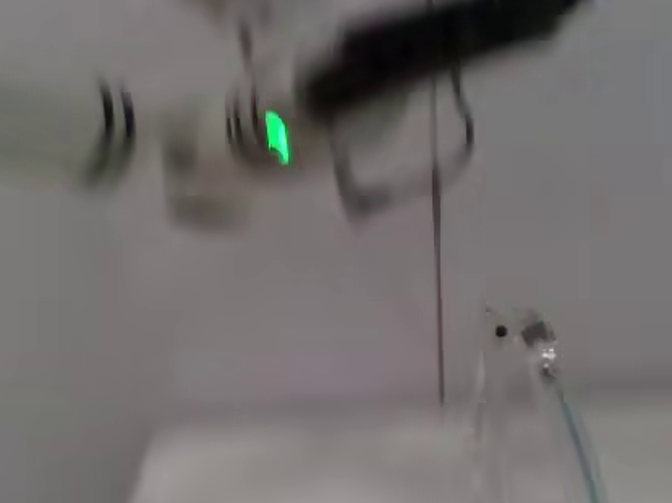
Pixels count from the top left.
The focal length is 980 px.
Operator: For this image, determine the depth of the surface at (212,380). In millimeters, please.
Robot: Around 831 mm
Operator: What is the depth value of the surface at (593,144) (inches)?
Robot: Around 30.4 in
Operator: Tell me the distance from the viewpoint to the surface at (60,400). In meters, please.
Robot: Around 0.834 m
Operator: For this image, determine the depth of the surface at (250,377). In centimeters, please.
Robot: Around 83.0 cm
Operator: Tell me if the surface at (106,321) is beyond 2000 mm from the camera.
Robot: No
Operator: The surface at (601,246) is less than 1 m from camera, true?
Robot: Yes
